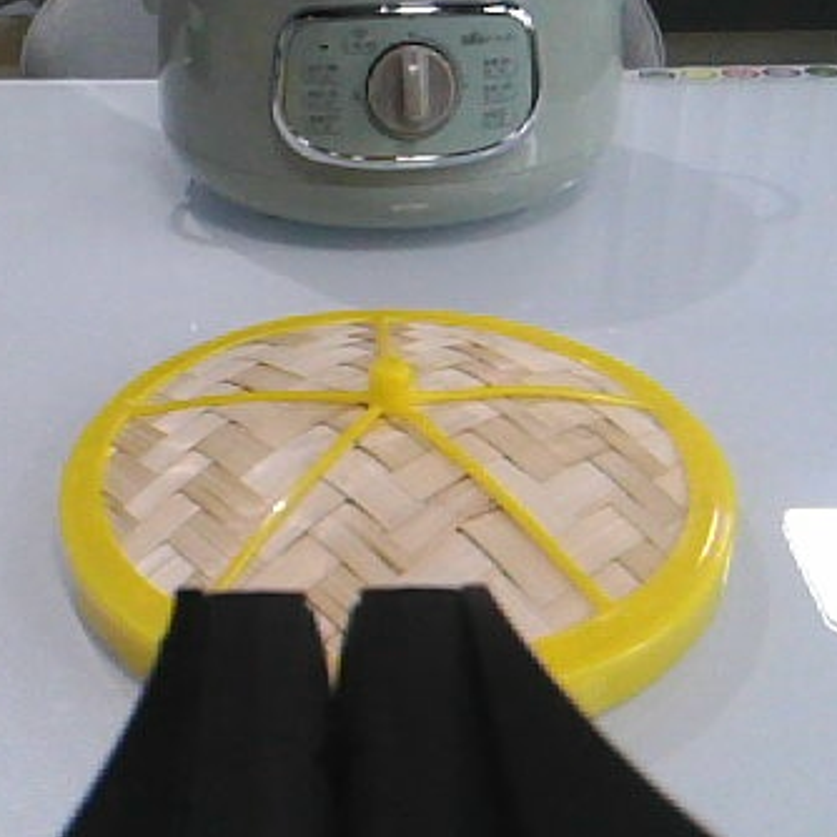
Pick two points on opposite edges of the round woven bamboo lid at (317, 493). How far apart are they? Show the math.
Real size ≈ 21.2 cm
Edge pixels: (66, 470), (729, 532)
Size in the image = sqrt((729 - 66)^2 + (532 - 470)^2) = 666 px
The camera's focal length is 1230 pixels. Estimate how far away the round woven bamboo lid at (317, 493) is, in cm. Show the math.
Depth = focal length * real size / size in the image = 1230 * 21.2 / 666 = 39.2 cm
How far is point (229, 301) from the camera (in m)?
0.561
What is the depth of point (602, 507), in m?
0.375
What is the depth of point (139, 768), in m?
0.086
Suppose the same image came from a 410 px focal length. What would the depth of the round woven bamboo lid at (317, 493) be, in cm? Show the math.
Depth = focal length * real size / size in the image = 410 * 21.2 / 666 = 13.1 cm
